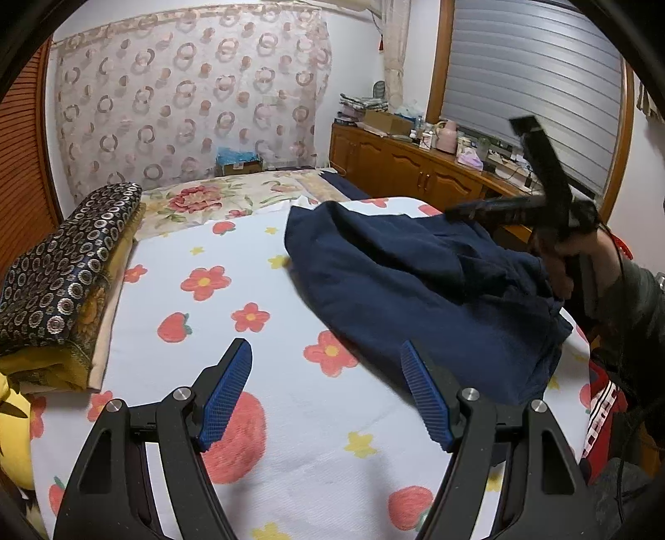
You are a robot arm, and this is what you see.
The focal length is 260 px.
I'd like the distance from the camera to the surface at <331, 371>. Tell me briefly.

Somewhere near 18.8 cm.

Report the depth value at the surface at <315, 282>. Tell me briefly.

24.2 cm.

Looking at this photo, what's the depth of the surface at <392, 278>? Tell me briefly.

Roughly 23.4 cm.

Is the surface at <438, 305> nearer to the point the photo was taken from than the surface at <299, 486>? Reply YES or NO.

NO

